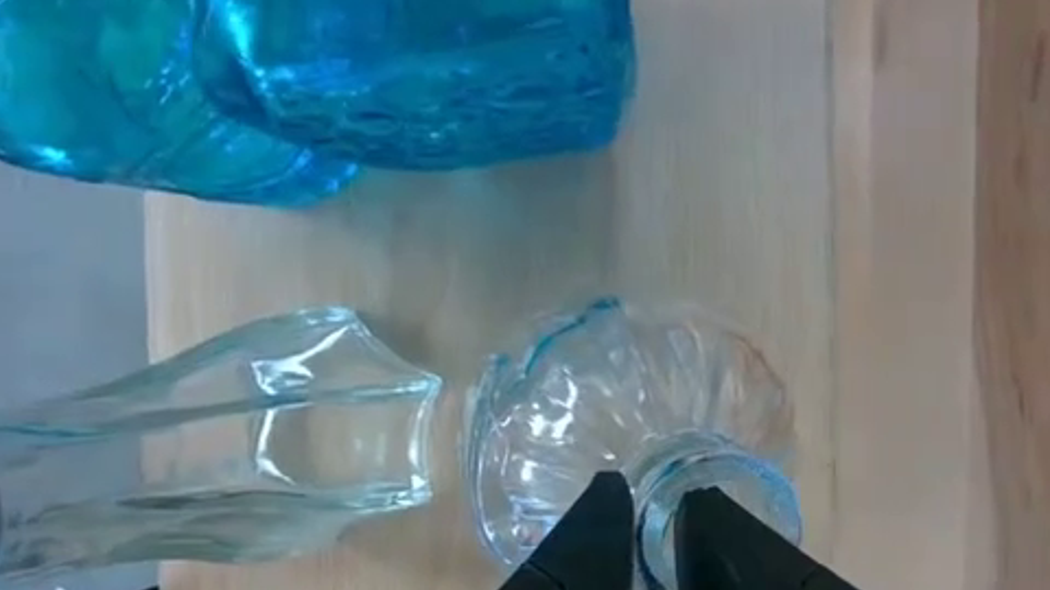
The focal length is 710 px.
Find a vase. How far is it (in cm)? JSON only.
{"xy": [272, 425], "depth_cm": 19.5}
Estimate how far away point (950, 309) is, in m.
0.310
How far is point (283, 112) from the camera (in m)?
0.118
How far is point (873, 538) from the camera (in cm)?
32.0
